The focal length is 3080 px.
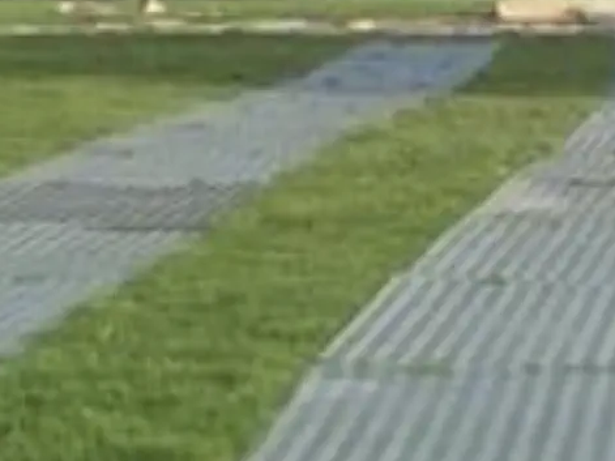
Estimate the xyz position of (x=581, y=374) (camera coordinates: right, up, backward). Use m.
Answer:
(0.72, -0.38, -8.10)

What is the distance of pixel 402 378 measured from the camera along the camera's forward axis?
26.4ft

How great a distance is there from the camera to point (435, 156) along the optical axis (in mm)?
15077

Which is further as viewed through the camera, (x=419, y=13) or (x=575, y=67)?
(x=419, y=13)

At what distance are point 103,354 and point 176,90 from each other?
1243 centimetres

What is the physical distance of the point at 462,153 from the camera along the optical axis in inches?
598

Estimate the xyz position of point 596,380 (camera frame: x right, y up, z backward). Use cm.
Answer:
(75, -39, -799)

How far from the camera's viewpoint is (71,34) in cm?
3151

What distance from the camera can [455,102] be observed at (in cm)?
1936

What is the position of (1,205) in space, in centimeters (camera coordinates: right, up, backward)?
(-128, 10, -1291)

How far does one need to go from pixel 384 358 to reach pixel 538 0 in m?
27.6

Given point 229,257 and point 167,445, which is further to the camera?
point 229,257

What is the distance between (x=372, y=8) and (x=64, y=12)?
13.0 ft

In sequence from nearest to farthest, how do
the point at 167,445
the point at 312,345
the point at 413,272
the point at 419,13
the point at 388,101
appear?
the point at 167,445 < the point at 312,345 < the point at 413,272 < the point at 388,101 < the point at 419,13

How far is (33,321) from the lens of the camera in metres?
9.31

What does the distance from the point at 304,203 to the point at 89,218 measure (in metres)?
0.98

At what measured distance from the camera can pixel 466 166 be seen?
14.4 m

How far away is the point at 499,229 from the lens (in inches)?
459

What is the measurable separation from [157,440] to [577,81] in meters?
14.6

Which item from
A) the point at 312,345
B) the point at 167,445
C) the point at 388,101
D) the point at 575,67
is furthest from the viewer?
the point at 575,67

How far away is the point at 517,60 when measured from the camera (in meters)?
24.6

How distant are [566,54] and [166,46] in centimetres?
417

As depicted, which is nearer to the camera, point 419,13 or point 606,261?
point 606,261
